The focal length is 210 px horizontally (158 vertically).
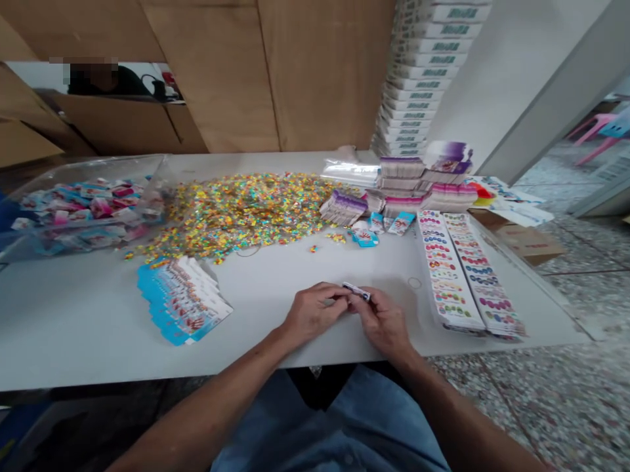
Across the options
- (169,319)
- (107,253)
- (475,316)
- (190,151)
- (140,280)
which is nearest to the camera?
(475,316)

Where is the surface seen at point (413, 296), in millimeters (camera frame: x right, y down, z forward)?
(207, 167, 430)

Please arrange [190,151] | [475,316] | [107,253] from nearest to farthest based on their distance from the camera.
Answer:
[475,316] → [107,253] → [190,151]

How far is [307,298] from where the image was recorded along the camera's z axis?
323mm

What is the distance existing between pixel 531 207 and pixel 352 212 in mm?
952

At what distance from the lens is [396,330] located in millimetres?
306

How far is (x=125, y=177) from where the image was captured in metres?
0.72

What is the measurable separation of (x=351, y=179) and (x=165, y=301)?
748 millimetres

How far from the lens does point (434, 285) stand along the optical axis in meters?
0.39

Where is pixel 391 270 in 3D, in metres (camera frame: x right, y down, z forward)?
(0.181, 0.105, 0.482)

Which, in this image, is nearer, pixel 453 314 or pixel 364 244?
pixel 453 314

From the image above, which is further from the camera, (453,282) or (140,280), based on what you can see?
(140,280)

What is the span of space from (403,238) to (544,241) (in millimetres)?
1211

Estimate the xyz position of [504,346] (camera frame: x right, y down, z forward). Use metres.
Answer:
(0.351, 0.272, 0.373)

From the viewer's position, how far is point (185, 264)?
48.4 cm

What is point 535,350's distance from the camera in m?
0.91

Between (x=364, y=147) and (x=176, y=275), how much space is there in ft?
3.71

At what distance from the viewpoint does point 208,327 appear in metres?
0.38

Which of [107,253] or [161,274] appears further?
[107,253]

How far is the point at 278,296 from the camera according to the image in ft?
1.43

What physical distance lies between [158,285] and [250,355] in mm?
292

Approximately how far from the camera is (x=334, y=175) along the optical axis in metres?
0.82

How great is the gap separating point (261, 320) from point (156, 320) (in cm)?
19.0
